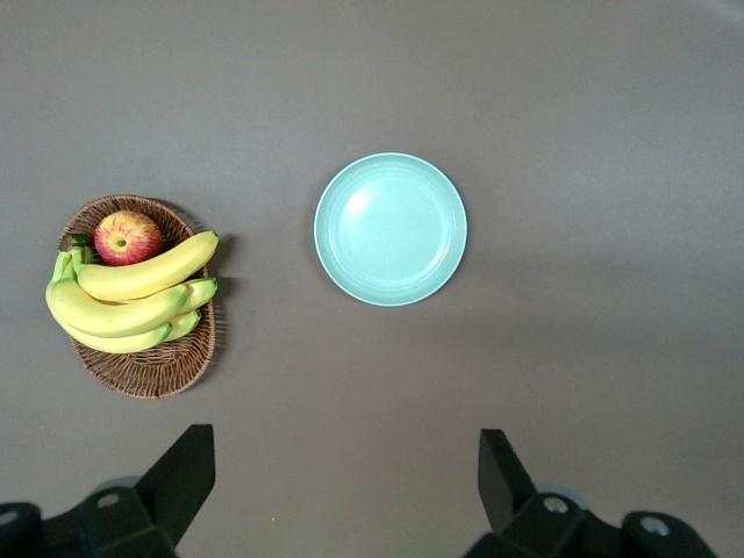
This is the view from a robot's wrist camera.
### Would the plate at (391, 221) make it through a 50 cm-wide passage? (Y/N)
Y

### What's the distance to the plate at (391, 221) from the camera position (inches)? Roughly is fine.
~24 in

